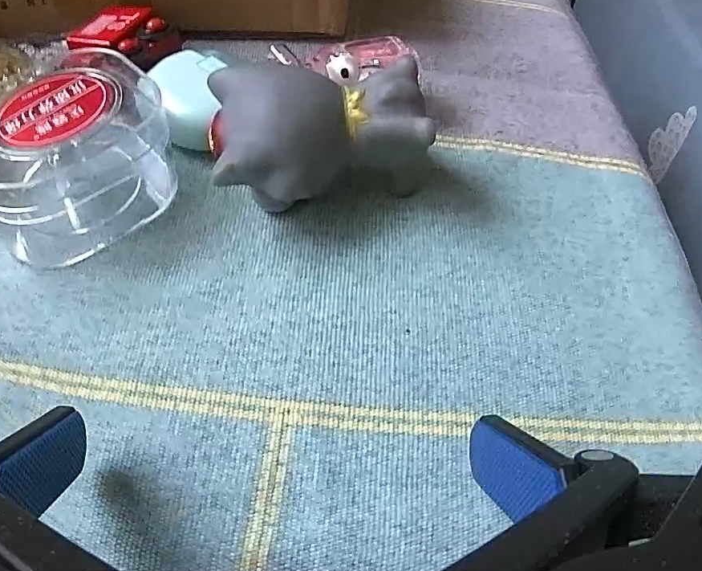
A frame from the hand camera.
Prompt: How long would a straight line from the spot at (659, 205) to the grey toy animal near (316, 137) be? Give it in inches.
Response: ~6.0 inches

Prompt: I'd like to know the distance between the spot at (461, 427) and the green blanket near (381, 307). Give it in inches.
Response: ~1.8 inches

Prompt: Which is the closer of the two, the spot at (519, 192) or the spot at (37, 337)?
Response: the spot at (37, 337)

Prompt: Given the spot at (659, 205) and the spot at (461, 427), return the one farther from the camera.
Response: the spot at (659, 205)

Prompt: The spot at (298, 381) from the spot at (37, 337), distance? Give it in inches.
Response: ~3.3 inches

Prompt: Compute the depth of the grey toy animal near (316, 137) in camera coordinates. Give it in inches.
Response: ~7.3 inches

